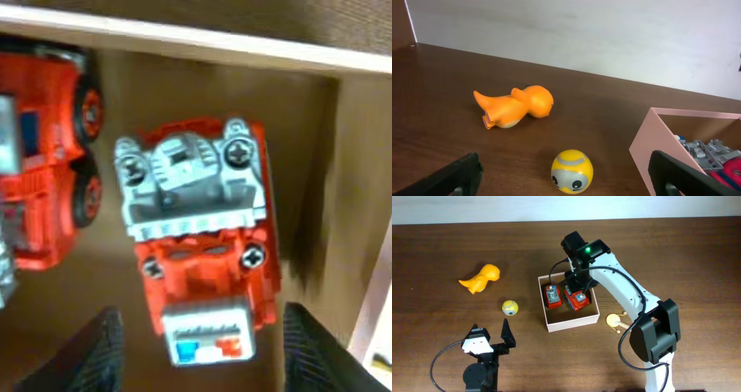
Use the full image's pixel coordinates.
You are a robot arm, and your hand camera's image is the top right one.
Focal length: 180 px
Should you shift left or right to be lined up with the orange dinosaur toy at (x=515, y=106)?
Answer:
That's left.
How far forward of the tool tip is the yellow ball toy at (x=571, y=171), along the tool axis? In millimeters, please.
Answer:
It's 90 millimeters.
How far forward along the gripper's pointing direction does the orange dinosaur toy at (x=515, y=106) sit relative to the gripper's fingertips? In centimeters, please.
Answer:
20.8 centimeters in the pointing direction.
